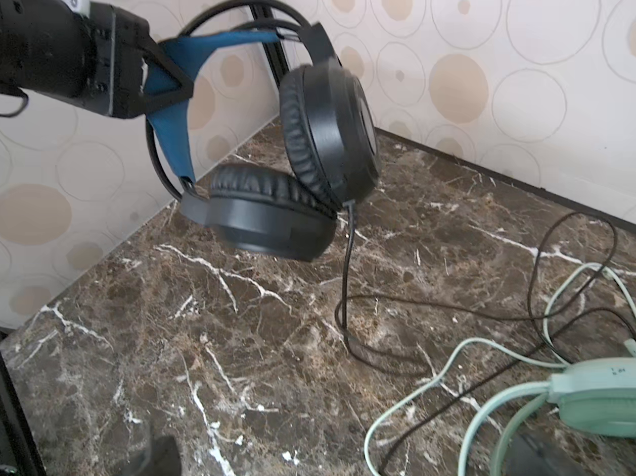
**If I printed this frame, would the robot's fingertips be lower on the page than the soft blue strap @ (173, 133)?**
Yes.

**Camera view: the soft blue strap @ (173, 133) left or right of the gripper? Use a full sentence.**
Compared with the jaws, the soft blue strap @ (173, 133) is off to the left.

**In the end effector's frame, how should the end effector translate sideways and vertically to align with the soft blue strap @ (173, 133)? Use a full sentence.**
It's 150 millimeters left and 43 millimeters up in the gripper's frame.

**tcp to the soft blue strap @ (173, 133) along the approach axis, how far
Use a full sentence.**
The gripper's remaining advance to be level with the soft blue strap @ (173, 133) is 254 millimeters.

